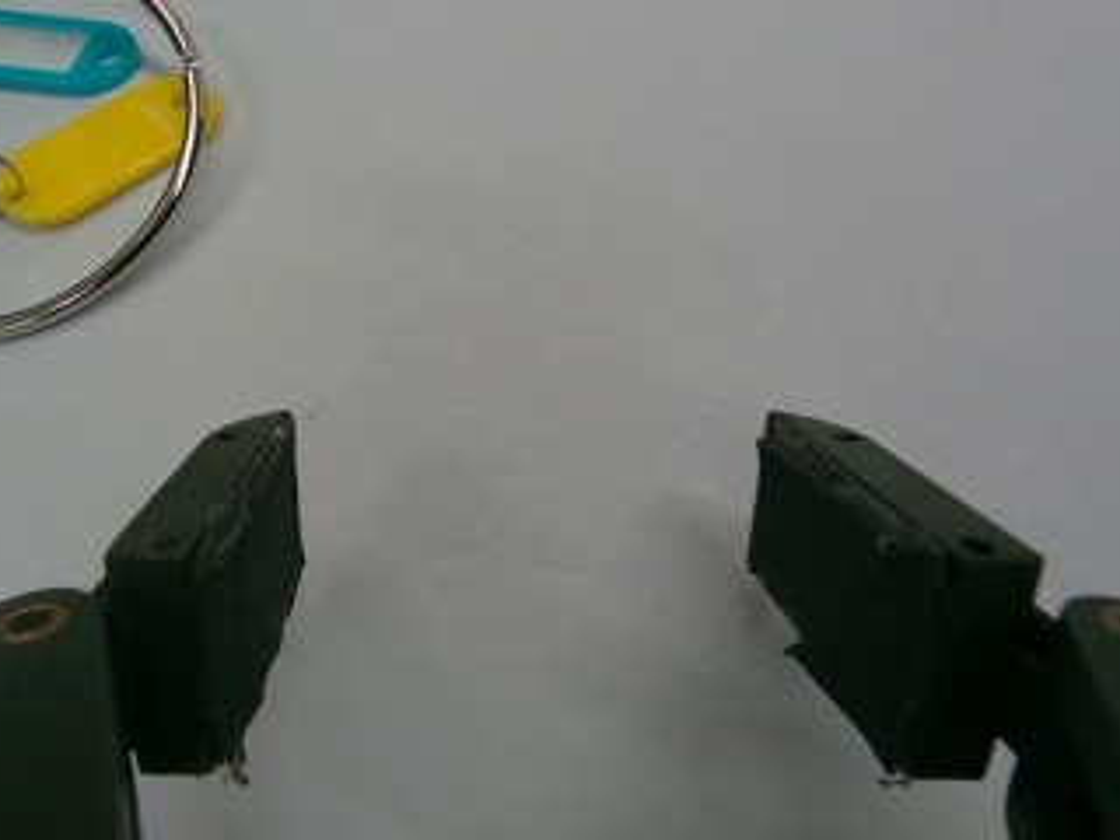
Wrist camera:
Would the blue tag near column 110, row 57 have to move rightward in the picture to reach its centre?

yes

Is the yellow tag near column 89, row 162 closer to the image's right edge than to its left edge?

no

